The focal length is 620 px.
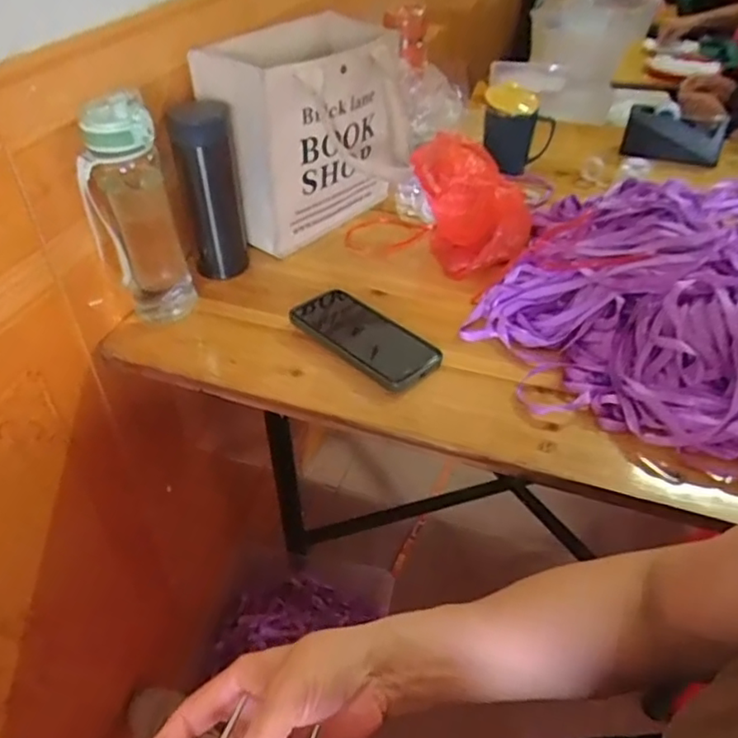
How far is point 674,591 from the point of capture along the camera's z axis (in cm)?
38.8

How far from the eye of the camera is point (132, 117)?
0.56 m

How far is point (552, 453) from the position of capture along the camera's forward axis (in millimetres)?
547

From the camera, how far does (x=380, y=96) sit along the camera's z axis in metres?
0.77

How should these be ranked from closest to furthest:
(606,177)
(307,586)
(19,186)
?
(19,186), (606,177), (307,586)

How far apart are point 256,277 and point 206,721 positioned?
499 millimetres

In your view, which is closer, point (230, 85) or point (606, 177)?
point (230, 85)

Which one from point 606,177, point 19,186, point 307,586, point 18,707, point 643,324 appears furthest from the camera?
point 307,586

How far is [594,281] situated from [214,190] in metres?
0.43

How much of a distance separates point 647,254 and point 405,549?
2.963 ft

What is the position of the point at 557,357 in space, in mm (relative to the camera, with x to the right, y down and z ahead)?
(192, -12, 631)

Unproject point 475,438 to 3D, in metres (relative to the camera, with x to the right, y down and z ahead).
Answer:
(0.096, 0.062, 0.556)

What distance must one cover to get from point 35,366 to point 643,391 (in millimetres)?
567

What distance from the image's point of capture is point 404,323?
684 mm

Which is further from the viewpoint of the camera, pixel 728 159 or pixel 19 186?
pixel 728 159

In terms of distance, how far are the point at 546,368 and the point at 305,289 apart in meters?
0.29

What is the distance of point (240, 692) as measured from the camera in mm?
372

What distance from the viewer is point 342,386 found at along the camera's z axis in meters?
0.61

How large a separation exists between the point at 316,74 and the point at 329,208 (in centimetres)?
18.0

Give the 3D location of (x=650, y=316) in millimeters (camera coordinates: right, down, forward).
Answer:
(270, -50, 594)

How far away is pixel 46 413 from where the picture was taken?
0.62 metres

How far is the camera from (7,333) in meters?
0.55

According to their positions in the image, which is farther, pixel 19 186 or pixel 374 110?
pixel 374 110
